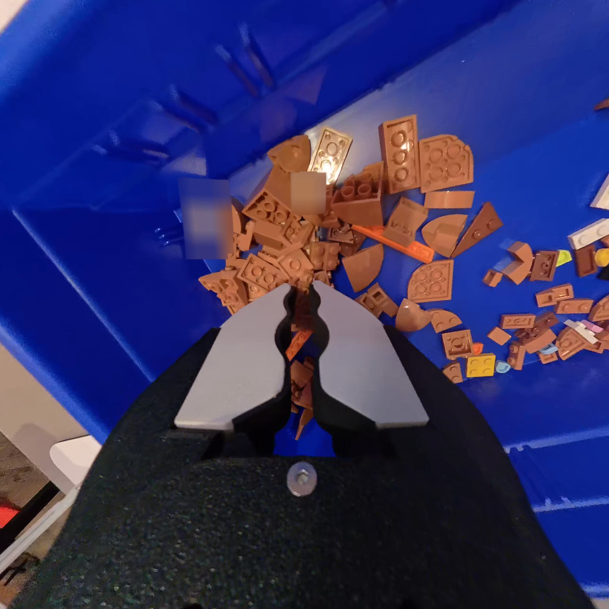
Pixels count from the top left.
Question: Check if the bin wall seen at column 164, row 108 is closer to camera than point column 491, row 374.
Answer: Yes.

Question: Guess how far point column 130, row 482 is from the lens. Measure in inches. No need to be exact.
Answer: Around 2 in.

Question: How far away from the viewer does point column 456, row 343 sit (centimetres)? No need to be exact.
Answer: Around 16 cm.

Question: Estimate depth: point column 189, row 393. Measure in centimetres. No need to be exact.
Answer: Around 7 cm.

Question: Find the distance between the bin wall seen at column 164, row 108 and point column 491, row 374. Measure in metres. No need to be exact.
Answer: Around 0.21 m.

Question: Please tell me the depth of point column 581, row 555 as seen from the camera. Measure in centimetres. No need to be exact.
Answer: Around 10 cm.

